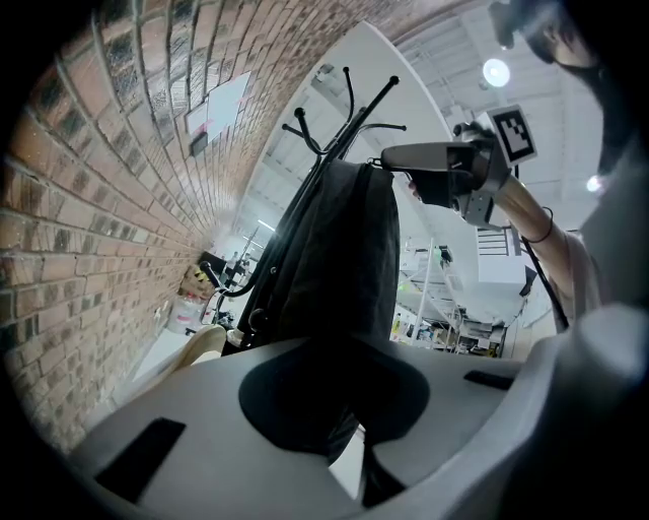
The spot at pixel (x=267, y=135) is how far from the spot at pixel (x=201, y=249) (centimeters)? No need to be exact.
160 centimeters

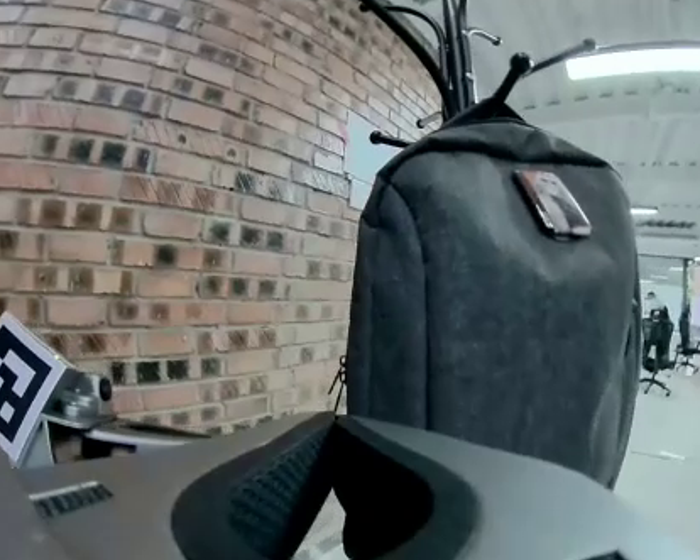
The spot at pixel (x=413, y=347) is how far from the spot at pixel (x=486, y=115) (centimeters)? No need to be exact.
24 centimeters

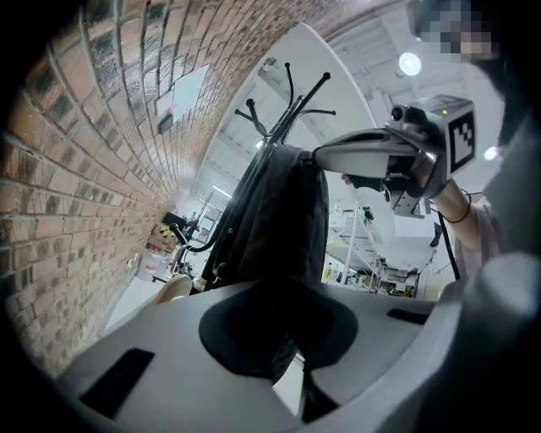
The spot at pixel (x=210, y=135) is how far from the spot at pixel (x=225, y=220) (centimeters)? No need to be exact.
195 centimeters

